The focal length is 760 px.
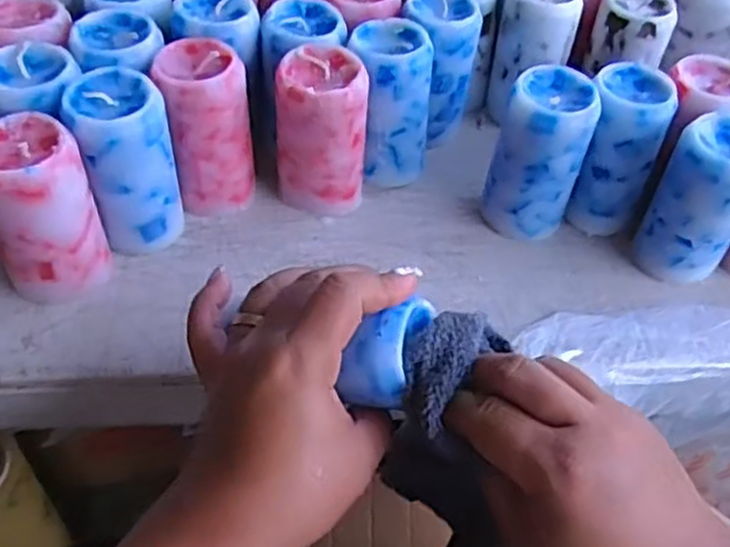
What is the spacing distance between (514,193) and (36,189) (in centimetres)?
25.9

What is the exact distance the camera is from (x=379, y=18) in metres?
0.471

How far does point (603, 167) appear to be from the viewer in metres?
0.447

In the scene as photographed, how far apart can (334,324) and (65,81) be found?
0.712ft

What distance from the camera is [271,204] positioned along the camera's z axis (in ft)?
1.573

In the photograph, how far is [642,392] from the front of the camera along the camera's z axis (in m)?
0.435

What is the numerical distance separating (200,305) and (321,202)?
0.474ft

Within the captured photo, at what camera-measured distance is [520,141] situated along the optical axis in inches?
16.77

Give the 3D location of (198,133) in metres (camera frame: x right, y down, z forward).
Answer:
(-0.092, -0.077, 0.423)

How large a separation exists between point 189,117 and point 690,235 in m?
0.287

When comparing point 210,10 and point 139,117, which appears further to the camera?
point 210,10

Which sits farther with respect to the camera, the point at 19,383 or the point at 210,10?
the point at 210,10

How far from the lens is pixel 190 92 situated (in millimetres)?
402

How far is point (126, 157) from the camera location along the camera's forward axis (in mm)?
389

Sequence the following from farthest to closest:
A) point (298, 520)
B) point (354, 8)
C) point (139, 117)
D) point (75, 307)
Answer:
point (354, 8) > point (75, 307) > point (139, 117) > point (298, 520)

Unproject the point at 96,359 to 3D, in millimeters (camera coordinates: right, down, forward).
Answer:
(-140, 45, 401)

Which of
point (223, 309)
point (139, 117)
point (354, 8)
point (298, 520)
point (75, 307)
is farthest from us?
point (354, 8)

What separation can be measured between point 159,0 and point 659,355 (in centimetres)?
35.5

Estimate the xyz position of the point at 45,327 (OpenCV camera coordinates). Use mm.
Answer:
(-171, 29, 411)

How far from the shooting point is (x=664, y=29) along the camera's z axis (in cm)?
50.5

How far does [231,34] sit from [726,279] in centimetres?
33.2

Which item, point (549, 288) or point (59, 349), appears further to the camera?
point (549, 288)

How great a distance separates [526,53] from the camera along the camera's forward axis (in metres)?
0.508
